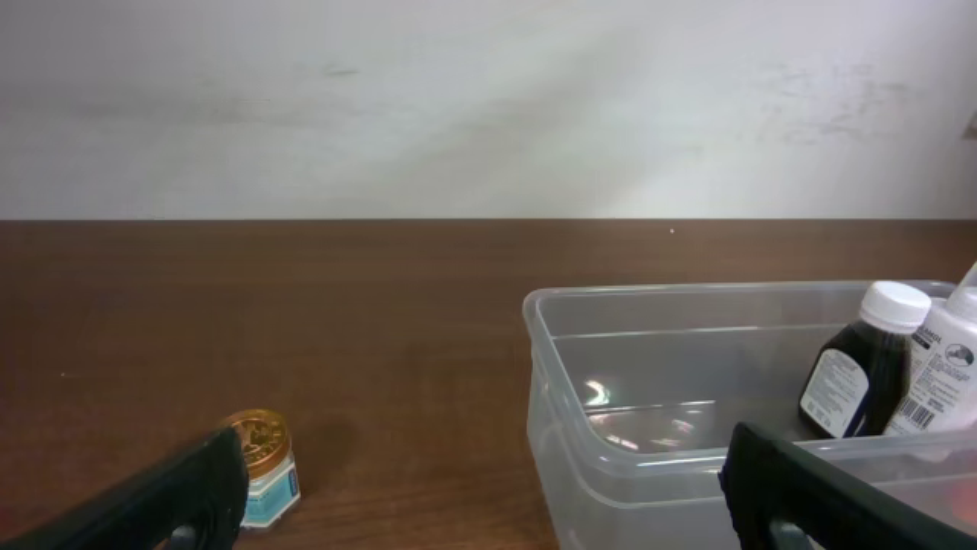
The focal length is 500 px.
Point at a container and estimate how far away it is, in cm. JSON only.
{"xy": [669, 361], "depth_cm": 33.2}
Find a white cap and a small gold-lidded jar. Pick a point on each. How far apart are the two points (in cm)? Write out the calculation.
White cap: pixel (896, 303), depth ≈ 28.6 cm
Small gold-lidded jar: pixel (260, 425), depth ≈ 24.9 cm
Offset across the image ≈ 35.9 cm
Depth offset = 28.6 - 24.9 = 3.7 cm
Distance = sqrt(offset across the image^2 + depth offset^2) = sqrt(35.9^2 + 3.7^2) = 36.1 cm
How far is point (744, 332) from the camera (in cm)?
33.2
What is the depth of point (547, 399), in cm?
24.1
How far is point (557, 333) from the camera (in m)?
0.30
